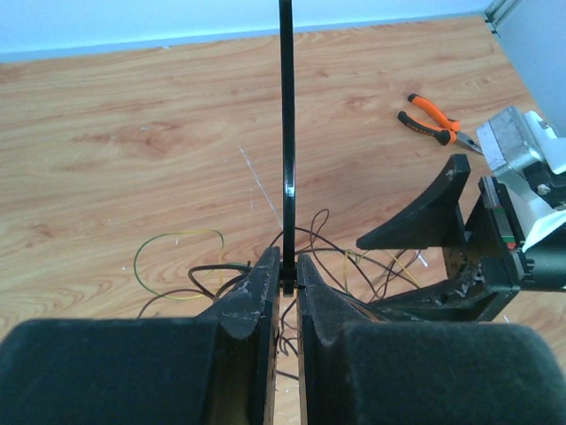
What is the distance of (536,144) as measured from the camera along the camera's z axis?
174 millimetres

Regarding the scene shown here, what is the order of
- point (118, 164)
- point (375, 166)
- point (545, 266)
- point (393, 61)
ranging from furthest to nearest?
point (393, 61) → point (375, 166) → point (118, 164) → point (545, 266)

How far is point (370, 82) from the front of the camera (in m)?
0.565

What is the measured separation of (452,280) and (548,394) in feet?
0.714

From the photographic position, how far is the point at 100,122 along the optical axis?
441 mm

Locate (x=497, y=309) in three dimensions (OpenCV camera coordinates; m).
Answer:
(0.129, 0.058, 0.210)

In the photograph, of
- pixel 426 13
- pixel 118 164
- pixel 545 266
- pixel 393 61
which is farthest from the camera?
pixel 426 13

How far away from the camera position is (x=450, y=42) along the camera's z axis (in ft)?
2.111

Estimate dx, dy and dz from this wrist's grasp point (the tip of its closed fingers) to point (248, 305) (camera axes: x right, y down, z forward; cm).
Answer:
(-0.9, 0.4, -6.2)

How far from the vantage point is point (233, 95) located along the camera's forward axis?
499 mm

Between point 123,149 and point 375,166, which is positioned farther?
point 375,166

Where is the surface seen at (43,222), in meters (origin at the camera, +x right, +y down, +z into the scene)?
(-0.277, 0.008, 0.387)

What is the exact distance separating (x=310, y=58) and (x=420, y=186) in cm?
26.7

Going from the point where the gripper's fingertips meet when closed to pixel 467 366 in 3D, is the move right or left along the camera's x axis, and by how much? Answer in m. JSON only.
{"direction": "right", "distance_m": 0.017}

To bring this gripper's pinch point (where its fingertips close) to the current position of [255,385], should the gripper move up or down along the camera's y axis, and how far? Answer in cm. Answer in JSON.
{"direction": "down", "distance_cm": 1.8}

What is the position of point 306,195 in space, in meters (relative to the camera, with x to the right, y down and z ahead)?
(0.024, -0.028, 0.469)

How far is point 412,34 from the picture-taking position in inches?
24.71

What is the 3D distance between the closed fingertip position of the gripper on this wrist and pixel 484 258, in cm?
13.4

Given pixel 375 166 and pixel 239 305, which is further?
pixel 375 166

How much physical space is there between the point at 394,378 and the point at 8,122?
1.761ft

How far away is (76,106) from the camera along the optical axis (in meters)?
0.442

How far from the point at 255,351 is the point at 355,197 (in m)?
0.429

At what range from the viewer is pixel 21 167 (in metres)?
0.402

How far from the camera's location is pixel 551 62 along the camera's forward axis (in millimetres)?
667

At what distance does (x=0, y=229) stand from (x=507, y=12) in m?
0.953

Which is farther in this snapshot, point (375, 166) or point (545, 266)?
point (375, 166)
